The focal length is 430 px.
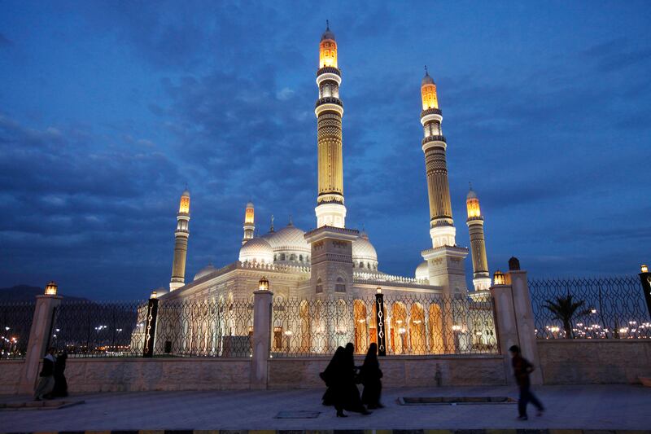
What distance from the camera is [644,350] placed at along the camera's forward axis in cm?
912

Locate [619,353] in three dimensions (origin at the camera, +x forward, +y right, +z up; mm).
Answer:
(9156, 6264, -2911)

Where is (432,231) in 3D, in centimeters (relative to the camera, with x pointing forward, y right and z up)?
(2834, 705, -97)

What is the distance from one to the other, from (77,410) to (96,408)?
288mm

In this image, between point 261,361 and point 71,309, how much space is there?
15.7 ft

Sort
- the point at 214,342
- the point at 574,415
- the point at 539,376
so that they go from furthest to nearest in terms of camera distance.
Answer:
the point at 214,342
the point at 539,376
the point at 574,415

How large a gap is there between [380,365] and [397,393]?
1166mm

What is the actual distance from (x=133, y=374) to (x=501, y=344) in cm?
818

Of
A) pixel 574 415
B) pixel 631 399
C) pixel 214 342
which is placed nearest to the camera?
pixel 574 415

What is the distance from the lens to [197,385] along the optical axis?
9453 millimetres

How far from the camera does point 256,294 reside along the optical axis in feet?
32.0

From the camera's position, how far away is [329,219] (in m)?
22.4

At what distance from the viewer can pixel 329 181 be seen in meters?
23.1

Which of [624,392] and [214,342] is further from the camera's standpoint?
[214,342]

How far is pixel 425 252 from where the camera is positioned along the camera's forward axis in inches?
1112

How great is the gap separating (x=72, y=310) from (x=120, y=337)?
1.53 meters

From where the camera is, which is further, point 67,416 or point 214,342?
point 214,342

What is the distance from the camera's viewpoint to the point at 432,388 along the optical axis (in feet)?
29.5

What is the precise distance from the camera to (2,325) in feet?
34.8

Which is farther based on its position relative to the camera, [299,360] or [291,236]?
[291,236]

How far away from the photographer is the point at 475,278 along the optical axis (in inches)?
1300

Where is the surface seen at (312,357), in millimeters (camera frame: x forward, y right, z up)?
(9555, -298, -3128)

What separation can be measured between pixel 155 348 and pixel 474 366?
24.0 m
